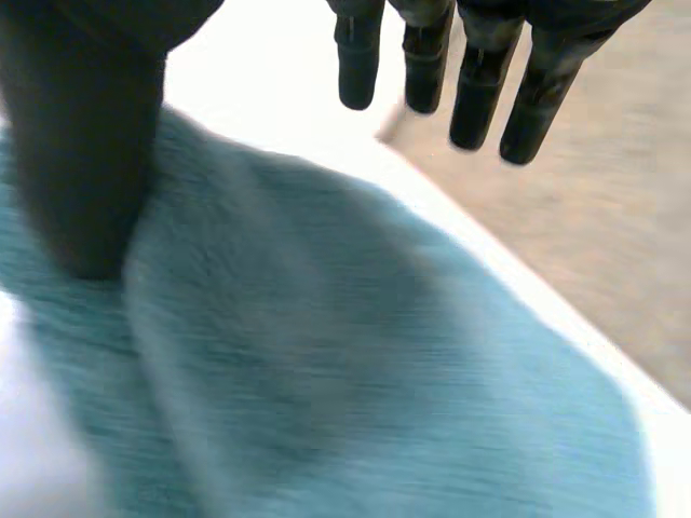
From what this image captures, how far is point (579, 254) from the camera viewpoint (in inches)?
23.52

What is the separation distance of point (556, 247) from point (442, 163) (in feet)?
0.846

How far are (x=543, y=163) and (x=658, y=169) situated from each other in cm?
14.7

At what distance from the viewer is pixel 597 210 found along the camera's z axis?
1.923 feet

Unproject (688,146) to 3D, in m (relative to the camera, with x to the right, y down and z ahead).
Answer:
(0.428, -0.135, 0.520)

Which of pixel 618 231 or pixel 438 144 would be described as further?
pixel 438 144

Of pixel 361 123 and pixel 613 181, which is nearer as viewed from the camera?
pixel 613 181

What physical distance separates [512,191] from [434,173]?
0.515 ft

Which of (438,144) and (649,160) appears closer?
(649,160)

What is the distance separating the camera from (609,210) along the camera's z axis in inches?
22.65

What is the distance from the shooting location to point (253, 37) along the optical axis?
627 mm

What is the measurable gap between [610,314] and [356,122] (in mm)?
535

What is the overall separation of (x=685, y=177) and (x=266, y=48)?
23.45 inches

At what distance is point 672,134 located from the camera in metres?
0.533

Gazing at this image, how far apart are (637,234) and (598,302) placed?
3.99 inches

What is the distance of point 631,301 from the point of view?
547 mm

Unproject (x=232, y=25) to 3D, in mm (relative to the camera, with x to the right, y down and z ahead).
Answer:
(-156, -329, 603)

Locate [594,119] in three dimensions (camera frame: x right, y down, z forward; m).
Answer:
(0.360, -0.194, 0.600)

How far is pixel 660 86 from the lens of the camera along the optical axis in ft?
1.796

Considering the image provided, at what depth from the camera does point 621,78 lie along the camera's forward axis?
0.580m

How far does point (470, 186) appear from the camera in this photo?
0.730 m
